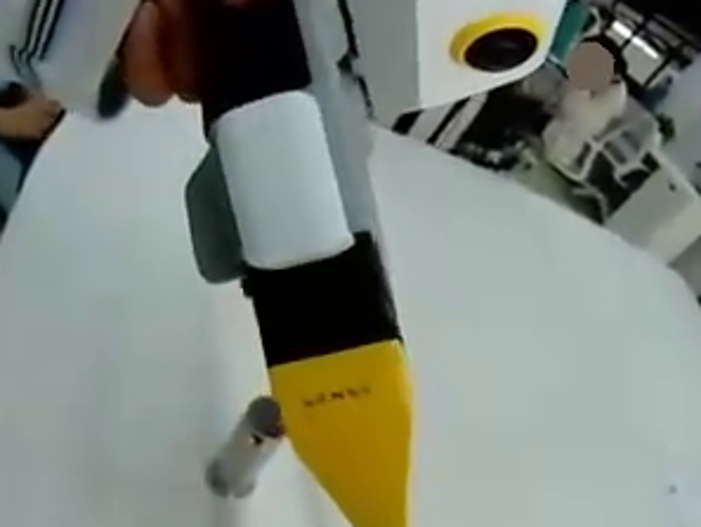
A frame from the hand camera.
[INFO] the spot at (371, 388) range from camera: 0.09 m
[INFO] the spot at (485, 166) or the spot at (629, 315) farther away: The spot at (485, 166)
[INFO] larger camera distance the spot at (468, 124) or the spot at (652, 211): The spot at (652, 211)
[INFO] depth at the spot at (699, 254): 3.13 m
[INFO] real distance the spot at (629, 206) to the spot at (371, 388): 3.62 m
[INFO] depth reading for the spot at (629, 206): 3.12 m
